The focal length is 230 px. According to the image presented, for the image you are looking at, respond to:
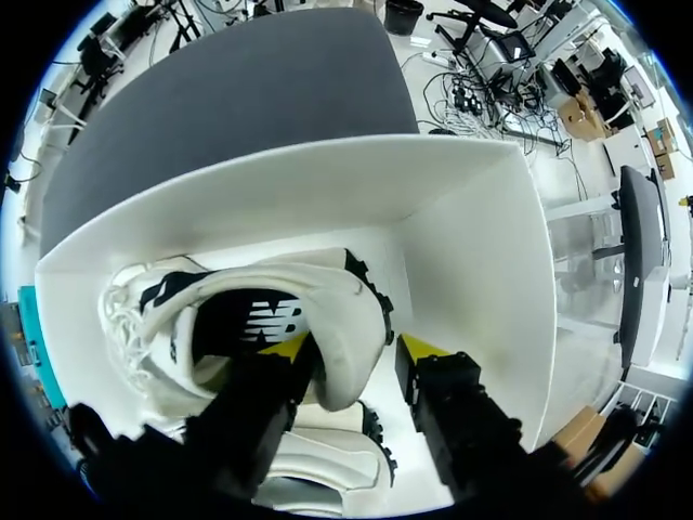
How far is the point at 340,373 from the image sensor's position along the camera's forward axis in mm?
66

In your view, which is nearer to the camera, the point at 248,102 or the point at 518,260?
the point at 518,260

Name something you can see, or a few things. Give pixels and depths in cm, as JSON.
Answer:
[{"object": "white shoebox", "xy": [476, 249], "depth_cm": 8.8}]

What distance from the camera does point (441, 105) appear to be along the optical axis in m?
0.994

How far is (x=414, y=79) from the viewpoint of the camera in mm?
1001

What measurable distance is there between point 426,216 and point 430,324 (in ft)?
0.259

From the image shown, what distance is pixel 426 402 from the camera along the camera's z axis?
65mm

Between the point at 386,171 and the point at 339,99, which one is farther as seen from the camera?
the point at 339,99

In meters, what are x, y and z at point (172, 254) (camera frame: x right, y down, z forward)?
(-0.156, -0.001, 0.154)

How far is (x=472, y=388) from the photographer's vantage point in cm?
6.5

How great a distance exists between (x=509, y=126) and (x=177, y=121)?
146.3 cm

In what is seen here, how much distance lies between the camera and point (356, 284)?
106 mm

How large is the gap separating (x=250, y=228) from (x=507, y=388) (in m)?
0.156

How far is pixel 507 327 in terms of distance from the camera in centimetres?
7.1

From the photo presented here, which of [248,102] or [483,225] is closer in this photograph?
[483,225]

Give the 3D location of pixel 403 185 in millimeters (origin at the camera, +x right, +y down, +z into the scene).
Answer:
(20, -27, 85)

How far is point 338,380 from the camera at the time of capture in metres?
0.066

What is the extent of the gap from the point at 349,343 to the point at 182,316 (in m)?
0.084
